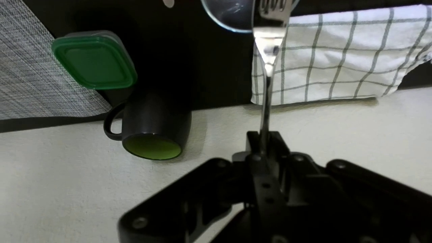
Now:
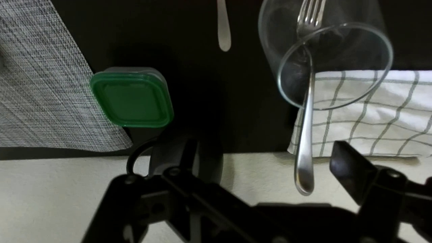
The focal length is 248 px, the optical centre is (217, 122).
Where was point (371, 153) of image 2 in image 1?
[330, 97]
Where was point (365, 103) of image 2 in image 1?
[313, 48]
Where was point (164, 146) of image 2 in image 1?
[132, 104]
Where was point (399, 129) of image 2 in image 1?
[350, 71]
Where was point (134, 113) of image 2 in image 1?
[100, 75]
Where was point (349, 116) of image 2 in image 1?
[300, 63]
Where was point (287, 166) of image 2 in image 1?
[255, 116]
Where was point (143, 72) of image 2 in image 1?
[97, 35]
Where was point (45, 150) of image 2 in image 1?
[35, 120]
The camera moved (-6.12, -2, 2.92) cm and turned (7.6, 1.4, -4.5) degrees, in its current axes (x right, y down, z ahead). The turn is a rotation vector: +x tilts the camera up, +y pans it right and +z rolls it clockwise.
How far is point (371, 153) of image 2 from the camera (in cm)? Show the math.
In image 1: (330, 97)
Lens distortion: small
Corrected for the turn = (330, 97) rotated by (-7.6, -1.4, 4.5) degrees = (323, 139)
Disparity in x = 323 - 371 = -48 px
Pixels from centre = 323 - 217 = 106 px
Depth = (focal length * move right - pixels from centre * move ahead) / disparity = (248 * (-6.12) - 106 * 2.92) / (-48) = (-1517.76 - 309.52) / (-48) = -1827.28 / (-48) = 38.1 cm
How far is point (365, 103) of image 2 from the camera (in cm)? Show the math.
In image 1: (313, 48)
Lens distortion: small
Corrected for the turn = (313, 48) rotated by (-7.6, -1.4, 4.5) degrees = (308, 90)
Disparity in x = 308 - 365 = -57 px
Pixels from centre = 308 - 217 = 91 px
Depth = (focal length * move right - pixels from centre * move ahead) / disparity = (248 * (-6.12) - 91 * 2.92) / (-57) = (-1517.76 - 265.72) / (-57) = -1783.48 / (-57) = 31.3 cm
